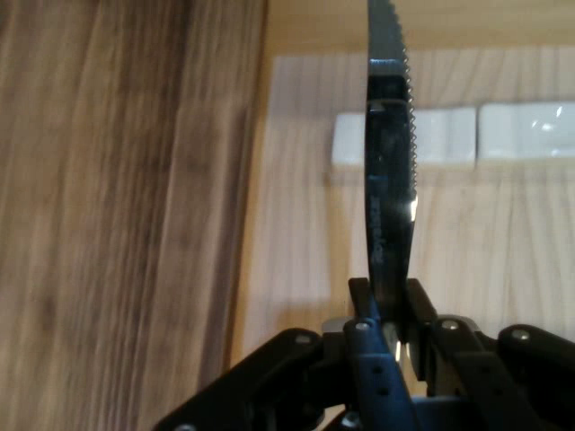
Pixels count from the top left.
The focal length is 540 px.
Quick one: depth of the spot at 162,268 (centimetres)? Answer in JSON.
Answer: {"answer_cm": 35.5}
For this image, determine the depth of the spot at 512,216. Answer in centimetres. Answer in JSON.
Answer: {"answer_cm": 41.4}
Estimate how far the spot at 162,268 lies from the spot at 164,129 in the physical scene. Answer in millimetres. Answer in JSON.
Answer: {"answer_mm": 95}
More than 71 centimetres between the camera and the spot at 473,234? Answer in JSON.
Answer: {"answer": false}
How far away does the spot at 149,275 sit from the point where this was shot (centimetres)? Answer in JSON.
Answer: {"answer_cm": 35.7}
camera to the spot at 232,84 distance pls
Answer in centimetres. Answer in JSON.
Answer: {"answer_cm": 36.4}
